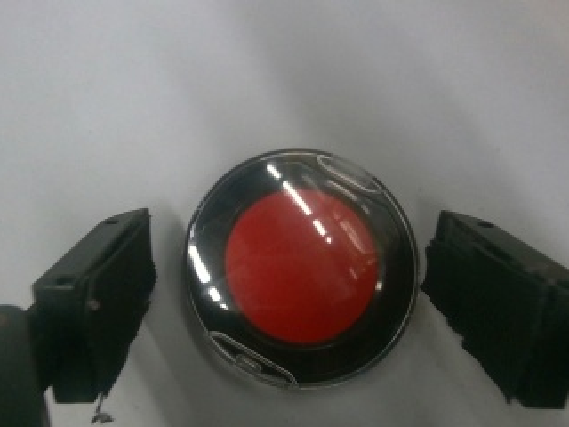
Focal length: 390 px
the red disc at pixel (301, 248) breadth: 4 centimeters
